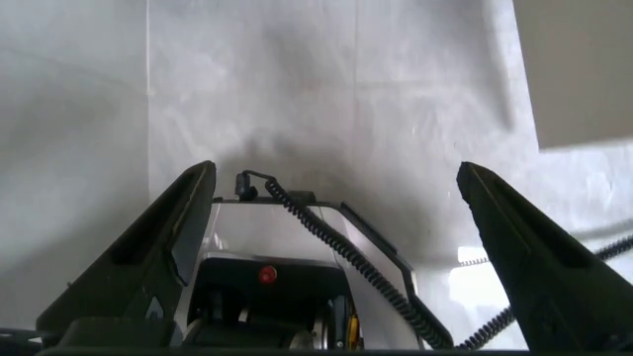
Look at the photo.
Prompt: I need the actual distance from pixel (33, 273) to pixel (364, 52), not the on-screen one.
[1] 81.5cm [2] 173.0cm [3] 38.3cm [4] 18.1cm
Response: 1

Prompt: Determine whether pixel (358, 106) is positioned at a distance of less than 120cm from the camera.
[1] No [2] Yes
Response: 2

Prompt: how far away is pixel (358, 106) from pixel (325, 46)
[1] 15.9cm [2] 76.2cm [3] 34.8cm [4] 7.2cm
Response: 1

